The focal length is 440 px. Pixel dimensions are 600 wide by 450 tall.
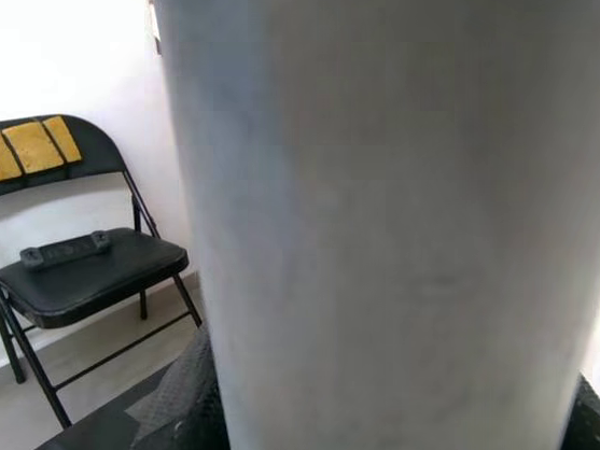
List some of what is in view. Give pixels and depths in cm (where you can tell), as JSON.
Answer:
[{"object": "leg", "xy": [403, 243], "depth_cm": 4.7}, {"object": "black folding chair", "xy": [81, 265]}]

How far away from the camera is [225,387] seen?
0.063m

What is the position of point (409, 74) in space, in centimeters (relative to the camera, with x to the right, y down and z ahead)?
(1.1, -1.5, 4.2)

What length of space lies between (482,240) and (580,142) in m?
0.014

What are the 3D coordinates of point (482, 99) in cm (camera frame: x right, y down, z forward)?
(1.8, -1.2, 4.2)

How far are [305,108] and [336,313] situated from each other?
2.4 centimetres

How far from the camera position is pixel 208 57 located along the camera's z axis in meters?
0.045

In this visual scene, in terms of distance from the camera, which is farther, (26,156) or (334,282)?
(26,156)

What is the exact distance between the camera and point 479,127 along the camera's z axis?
4.3 cm

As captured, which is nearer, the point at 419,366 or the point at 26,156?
the point at 419,366

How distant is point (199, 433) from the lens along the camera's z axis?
0.061m

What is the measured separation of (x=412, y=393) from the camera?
0.054 m

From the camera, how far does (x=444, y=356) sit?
0.052 m

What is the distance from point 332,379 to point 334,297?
1.2 centimetres

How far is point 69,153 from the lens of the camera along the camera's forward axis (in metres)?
1.121

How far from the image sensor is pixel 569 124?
0.043 m
